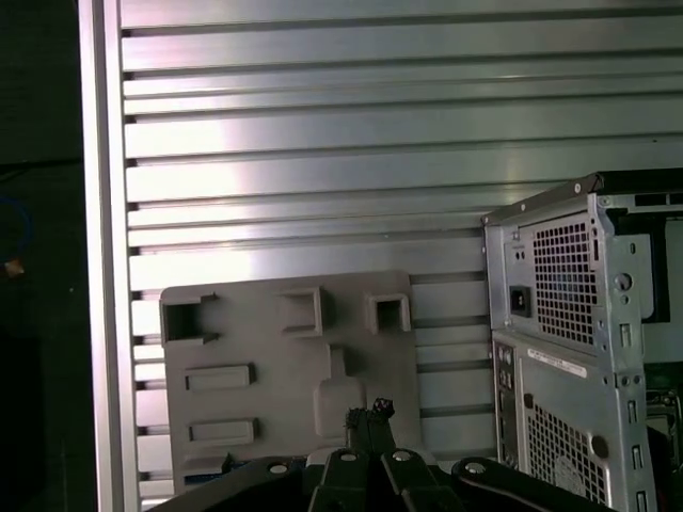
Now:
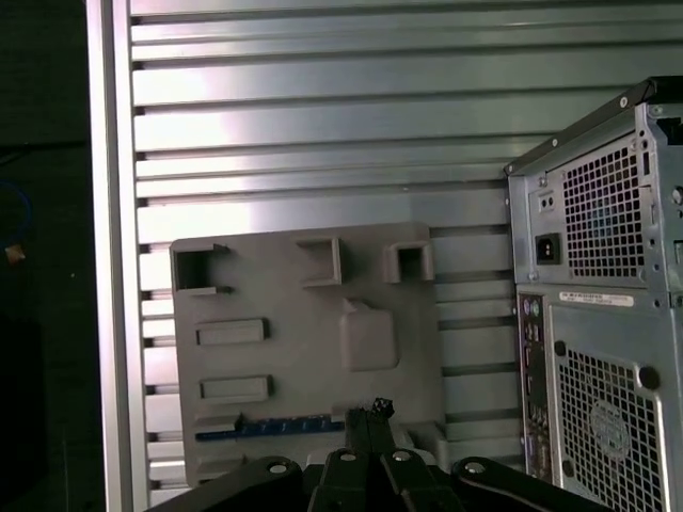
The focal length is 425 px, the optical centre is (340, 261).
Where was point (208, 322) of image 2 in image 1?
[197, 368]
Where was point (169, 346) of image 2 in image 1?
[160, 388]
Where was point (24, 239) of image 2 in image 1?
[23, 254]
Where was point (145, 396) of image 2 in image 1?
[137, 436]
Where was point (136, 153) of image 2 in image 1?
[128, 203]
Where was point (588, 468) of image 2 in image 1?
out of view
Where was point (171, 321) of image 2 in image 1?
[162, 365]
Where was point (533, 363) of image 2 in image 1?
[506, 407]
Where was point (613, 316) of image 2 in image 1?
[570, 382]
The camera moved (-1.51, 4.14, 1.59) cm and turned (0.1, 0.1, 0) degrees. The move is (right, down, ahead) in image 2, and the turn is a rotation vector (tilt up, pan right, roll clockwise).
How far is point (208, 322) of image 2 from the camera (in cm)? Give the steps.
In image 1: (197, 368)
Lens distortion: small
Corrected for the turn = (197, 368) rotated by (-0.1, -0.1, 0) degrees = (196, 369)
Parallax in y = 369 − 322 = 47 px
Pixels from centre = 369 − 261 = 108 px
Depth = (focal length × move down − pixels from centre × move ahead) ÷ parallax = (425 × 4.14 − 108 × 1.59) ÷ 47 = (1759.5 − 171.72) ÷ 47 = 1587.78 ÷ 47 = 33.8 cm
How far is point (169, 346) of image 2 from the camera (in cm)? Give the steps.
In image 1: (160, 388)
Lens distortion: small
Corrected for the turn = (160, 388) rotated by (-0.1, -0.1, 0) degrees = (159, 389)
Parallax in y = 389 − 346 = 43 px
Pixels from centre = 389 − 261 = 128 px
Depth = (focal length × move down − pixels from centre × move ahead) ÷ parallax = (425 × 4.14 − 128 × 1.59) ÷ 43 = (1759.5 − 203.52) ÷ 43 = 1555.98 ÷ 43 = 36.2 cm
